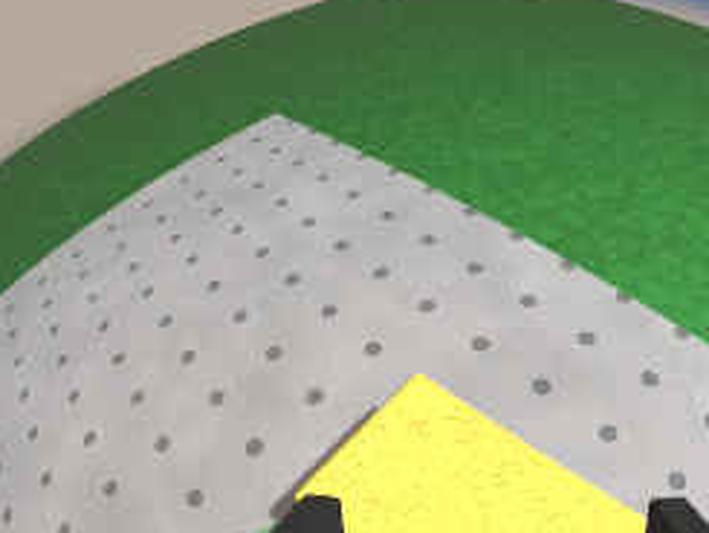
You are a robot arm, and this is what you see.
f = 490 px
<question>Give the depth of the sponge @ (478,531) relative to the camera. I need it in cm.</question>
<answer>13.3</answer>
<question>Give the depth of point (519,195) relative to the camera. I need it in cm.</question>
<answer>159.3</answer>
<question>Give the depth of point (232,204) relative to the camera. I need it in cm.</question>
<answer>37.0</answer>
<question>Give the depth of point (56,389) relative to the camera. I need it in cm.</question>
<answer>27.1</answer>
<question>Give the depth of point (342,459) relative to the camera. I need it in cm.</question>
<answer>16.2</answer>
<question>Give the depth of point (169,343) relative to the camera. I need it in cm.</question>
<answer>27.7</answer>
